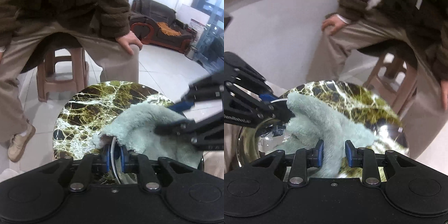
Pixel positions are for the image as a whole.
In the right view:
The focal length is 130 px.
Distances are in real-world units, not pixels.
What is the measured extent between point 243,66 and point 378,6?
659mm

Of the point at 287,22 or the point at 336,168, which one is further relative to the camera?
the point at 287,22

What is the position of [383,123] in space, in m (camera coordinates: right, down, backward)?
(0.092, 0.023, -0.241)

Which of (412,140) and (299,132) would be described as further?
(412,140)

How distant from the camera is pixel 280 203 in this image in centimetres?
3.9

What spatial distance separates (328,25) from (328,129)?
0.568m

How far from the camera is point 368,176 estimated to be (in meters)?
0.060

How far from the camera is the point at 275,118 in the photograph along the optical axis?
15.7cm

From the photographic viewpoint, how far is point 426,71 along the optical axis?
409mm

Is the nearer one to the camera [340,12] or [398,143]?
[398,143]

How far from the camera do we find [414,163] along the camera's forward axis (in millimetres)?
65

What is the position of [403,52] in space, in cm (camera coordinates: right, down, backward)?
(33.6, -29.3, -53.1)

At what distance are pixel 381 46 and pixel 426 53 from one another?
11.56 inches

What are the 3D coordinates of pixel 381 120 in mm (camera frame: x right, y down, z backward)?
(89, 17, -244)

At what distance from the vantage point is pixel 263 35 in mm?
447

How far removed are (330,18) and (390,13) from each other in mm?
283

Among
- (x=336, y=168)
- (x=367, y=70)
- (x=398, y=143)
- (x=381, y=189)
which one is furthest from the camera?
(x=367, y=70)

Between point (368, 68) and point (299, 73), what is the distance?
65.9 centimetres

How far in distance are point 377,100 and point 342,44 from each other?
42.9cm

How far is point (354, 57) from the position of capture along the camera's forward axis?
960 millimetres

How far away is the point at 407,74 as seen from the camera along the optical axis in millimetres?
617

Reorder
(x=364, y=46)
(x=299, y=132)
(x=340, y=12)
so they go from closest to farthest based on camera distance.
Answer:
(x=299, y=132)
(x=340, y=12)
(x=364, y=46)

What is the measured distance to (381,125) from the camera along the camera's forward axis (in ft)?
0.782
